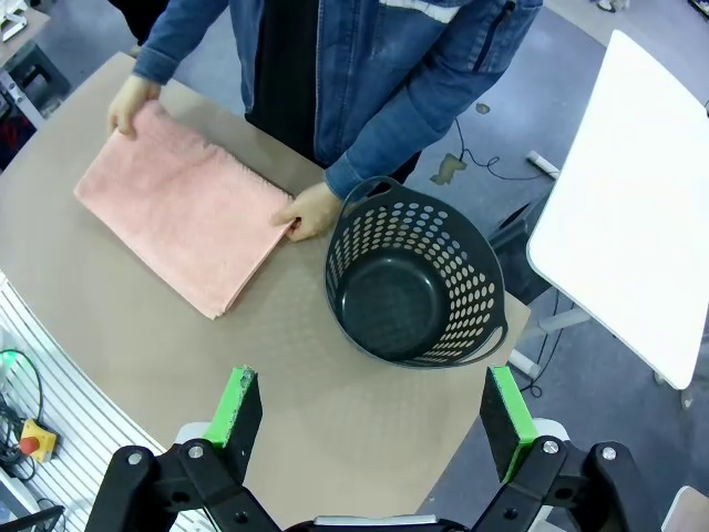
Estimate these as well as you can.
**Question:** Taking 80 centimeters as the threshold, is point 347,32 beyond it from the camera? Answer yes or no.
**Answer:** No.

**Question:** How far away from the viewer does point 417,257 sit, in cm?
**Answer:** 71.1 centimeters.

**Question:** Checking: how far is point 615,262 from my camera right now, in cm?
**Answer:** 80.9 centimeters.

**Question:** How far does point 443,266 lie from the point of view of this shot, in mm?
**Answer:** 678 millimeters.

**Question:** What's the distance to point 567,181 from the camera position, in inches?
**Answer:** 33.6 inches.

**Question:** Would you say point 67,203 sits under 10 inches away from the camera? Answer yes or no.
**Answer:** No.

